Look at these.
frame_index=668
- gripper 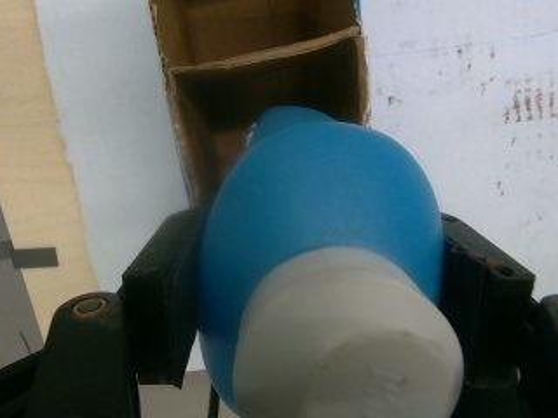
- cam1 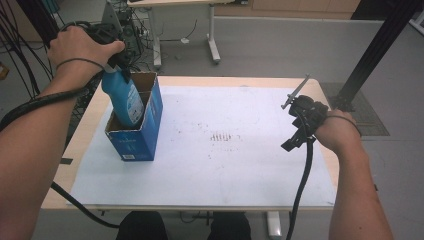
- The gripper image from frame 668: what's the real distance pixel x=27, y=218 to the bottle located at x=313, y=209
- around 40.4 cm
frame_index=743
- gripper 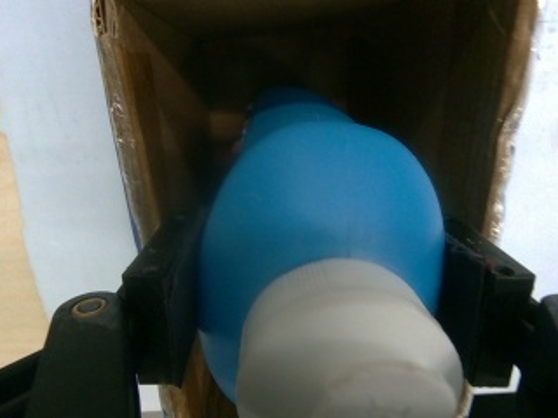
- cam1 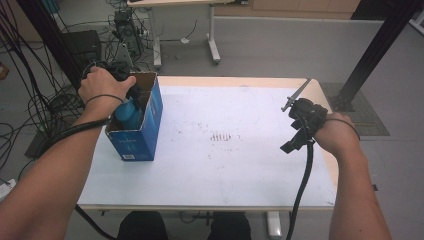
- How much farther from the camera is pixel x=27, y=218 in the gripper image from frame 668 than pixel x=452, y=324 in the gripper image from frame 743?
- 29.5 cm
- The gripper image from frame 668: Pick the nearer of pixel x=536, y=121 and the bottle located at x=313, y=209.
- the bottle located at x=313, y=209
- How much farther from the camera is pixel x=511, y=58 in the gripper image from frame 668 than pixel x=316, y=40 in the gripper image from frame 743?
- 11.8 cm
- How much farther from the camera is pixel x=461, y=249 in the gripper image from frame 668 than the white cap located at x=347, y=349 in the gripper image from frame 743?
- 3.5 cm
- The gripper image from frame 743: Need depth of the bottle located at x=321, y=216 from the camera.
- around 7.5 cm
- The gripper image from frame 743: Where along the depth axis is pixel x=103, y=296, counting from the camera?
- around 7.1 cm
